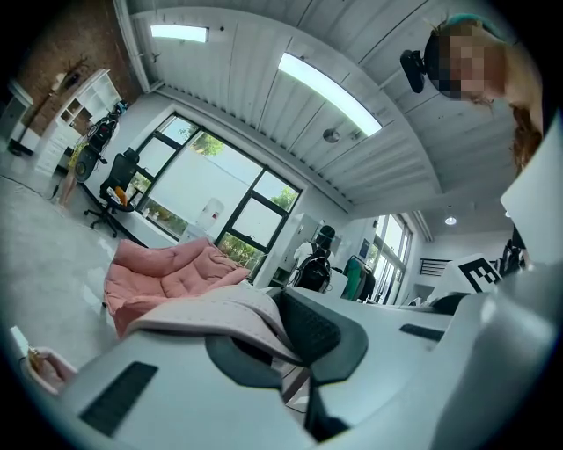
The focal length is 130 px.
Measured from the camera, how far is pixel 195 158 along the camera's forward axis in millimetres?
2292

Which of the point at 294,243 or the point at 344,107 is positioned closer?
the point at 344,107

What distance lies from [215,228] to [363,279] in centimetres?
328.2

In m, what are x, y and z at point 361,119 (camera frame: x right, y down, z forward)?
(0.825, -1.039, 1.026)

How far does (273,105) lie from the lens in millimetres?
1670

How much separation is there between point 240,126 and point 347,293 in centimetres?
396.9

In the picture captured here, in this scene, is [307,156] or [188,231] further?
[307,156]

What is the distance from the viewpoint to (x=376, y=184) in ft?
6.812

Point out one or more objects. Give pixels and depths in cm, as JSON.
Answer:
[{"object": "armchair", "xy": [167, 277], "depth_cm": 78.8}]

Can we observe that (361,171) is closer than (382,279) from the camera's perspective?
Yes

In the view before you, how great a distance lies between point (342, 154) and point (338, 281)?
2.173 metres

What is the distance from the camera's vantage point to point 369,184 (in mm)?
2177

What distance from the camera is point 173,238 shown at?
2.036 metres

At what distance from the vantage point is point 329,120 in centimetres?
154.0

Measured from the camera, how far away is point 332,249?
2.277 meters

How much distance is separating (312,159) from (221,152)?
1.879m

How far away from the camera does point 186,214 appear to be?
86.63 inches

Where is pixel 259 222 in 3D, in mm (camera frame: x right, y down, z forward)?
(-407, 9, 2627)
